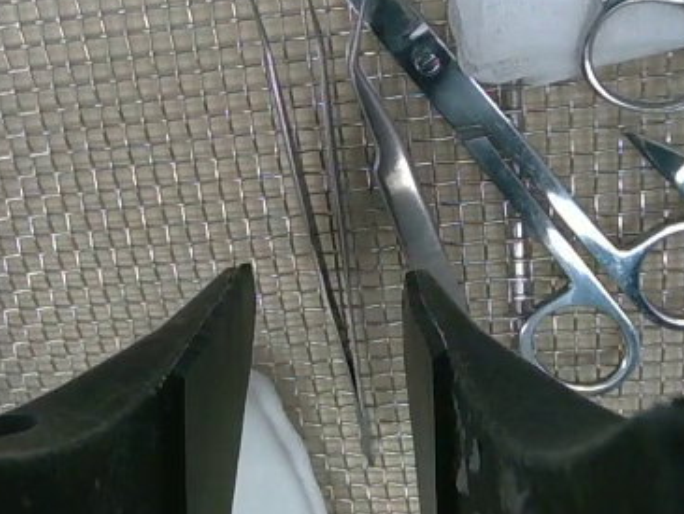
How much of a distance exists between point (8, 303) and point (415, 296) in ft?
0.407

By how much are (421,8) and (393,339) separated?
80 mm

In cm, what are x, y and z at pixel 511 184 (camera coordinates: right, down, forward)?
(3.7, -1.6, 16.0)

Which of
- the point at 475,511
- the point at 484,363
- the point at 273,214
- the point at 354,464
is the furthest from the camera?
the point at 354,464

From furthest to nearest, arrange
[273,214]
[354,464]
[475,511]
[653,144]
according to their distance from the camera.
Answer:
[354,464]
[273,214]
[653,144]
[475,511]

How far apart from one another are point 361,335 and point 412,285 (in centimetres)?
5.5

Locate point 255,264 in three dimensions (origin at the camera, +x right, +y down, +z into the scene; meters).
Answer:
(-0.021, 0.002, 0.181)

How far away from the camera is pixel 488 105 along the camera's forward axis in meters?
0.153

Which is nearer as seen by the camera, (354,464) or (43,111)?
(43,111)

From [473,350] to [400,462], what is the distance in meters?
0.109

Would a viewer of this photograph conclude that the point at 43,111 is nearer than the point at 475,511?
No

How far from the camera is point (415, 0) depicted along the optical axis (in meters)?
0.148

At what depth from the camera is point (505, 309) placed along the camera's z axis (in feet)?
0.577

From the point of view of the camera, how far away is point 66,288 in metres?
0.192

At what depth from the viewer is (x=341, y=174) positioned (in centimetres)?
16.8

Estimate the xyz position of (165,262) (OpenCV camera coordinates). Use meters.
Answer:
(-0.044, 0.001, 0.185)

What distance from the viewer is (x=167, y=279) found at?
0.613 feet

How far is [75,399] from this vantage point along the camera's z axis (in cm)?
8.5

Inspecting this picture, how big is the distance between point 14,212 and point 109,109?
4.0 cm

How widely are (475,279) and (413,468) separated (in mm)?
58

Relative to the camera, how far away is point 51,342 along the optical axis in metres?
0.200

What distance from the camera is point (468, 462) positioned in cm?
6.4

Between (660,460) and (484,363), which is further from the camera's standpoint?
(484,363)
